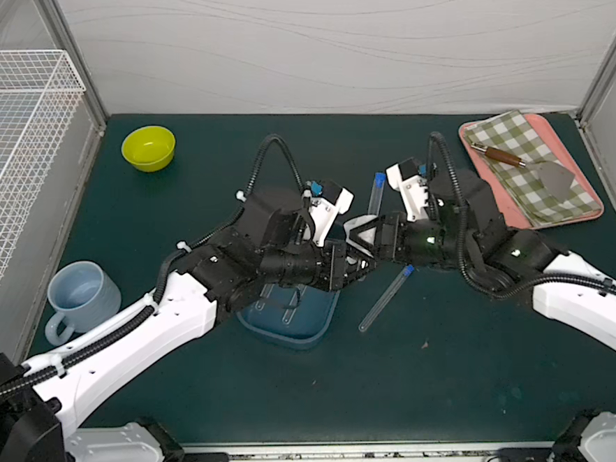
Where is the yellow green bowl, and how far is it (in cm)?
(149, 149), 113.9 cm
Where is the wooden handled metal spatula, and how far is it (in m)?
(554, 177), 1.103 m
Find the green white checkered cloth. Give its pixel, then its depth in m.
(511, 133), 1.194 m
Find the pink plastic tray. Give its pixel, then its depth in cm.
(541, 128), 120.9 cm
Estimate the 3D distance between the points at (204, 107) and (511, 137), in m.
0.733
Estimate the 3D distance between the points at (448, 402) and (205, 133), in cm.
72.1
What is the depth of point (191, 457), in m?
0.766
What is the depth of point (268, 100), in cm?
122.3
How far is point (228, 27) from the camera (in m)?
1.080
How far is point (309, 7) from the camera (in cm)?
105.9
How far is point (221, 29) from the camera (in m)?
1.085
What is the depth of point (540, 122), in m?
1.220
